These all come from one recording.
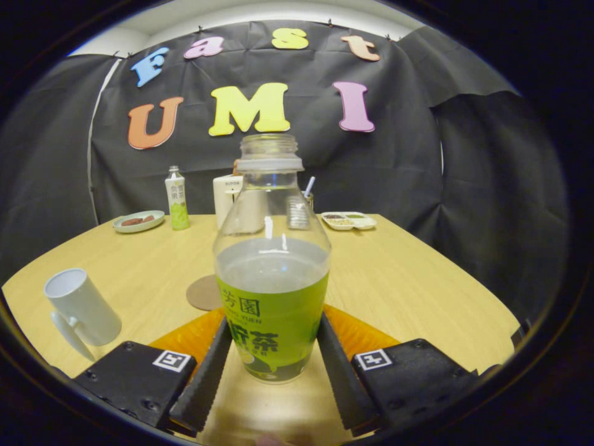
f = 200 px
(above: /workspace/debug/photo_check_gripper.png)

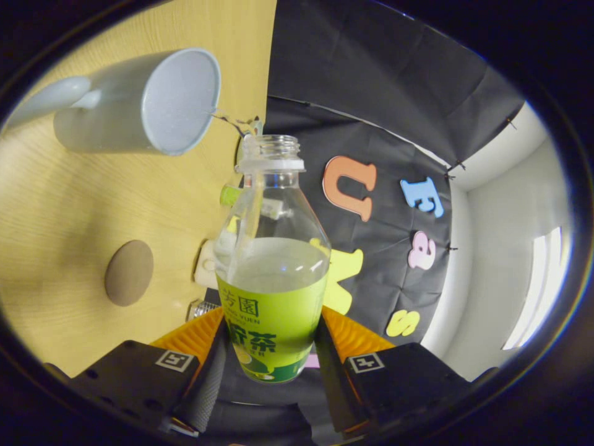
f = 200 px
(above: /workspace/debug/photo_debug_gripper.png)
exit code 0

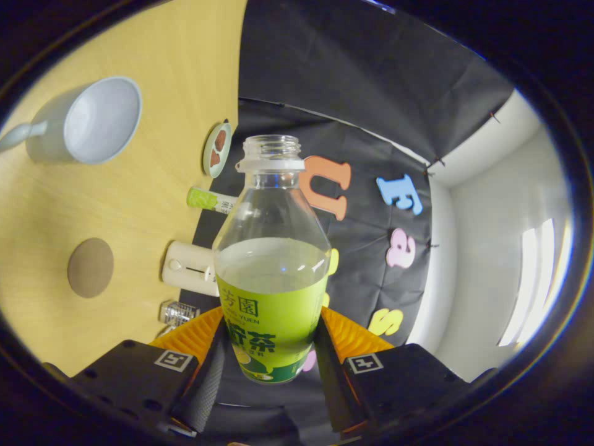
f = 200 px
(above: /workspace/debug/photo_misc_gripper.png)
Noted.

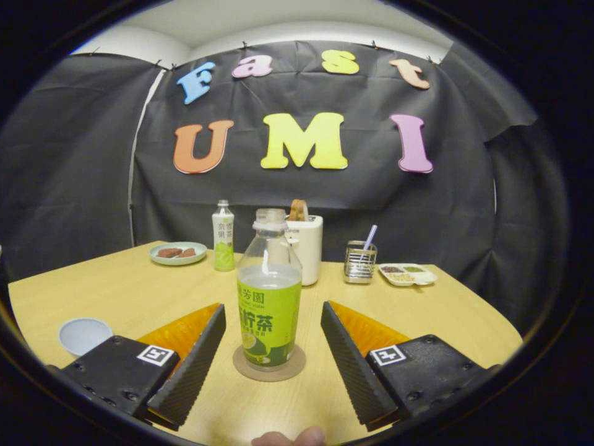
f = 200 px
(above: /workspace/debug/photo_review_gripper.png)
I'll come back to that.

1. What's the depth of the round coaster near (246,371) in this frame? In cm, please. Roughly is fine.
About 16cm.
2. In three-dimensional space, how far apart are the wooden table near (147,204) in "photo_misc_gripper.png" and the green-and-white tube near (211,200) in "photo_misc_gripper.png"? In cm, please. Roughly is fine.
Close to 19cm.
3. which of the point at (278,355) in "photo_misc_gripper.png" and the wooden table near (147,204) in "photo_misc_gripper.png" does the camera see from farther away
Farther: the wooden table near (147,204) in "photo_misc_gripper.png"
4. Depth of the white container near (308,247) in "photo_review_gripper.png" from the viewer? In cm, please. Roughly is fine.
42cm from the camera.
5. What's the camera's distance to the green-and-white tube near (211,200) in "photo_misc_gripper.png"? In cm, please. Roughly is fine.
Close to 51cm.
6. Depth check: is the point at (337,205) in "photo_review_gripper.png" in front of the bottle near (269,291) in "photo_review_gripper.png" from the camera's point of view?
Nope
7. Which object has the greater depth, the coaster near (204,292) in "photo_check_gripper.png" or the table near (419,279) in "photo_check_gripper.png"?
It's the table.
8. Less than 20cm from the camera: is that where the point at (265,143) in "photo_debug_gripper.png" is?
Yep
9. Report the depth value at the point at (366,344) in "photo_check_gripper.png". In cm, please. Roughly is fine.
Its depth is about 8cm.
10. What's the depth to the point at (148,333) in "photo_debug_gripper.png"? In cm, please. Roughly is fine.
It's about 26cm away.
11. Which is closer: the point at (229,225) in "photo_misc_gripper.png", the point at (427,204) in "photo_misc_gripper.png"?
Pretty sure it's the point at (229,225) in "photo_misc_gripper.png".
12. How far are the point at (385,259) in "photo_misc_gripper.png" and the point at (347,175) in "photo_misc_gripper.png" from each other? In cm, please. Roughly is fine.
They're about 53cm apart.
